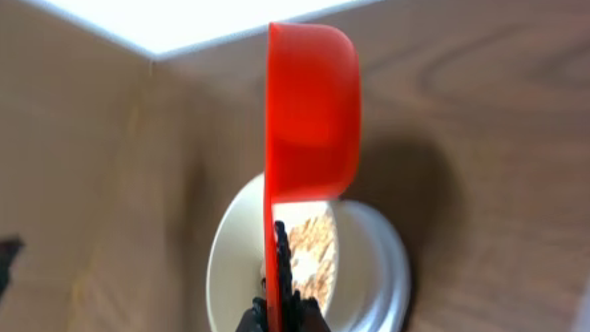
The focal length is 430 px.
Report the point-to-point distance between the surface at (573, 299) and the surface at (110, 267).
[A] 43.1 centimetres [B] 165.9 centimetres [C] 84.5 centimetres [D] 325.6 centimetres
[C]
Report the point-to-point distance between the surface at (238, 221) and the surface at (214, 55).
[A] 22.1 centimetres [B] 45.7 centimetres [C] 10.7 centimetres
[B]
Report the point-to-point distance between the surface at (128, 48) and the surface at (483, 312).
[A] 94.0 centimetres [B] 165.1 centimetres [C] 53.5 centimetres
[A]
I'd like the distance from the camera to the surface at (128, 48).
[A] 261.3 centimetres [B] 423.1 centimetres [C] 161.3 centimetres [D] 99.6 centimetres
[D]
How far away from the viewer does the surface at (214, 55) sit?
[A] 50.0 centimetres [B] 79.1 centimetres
[B]
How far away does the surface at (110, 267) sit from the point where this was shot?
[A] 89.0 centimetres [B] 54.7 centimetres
[A]
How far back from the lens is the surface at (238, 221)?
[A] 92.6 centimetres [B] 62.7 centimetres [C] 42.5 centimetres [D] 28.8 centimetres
[C]
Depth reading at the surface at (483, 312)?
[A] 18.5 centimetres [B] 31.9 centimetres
[B]
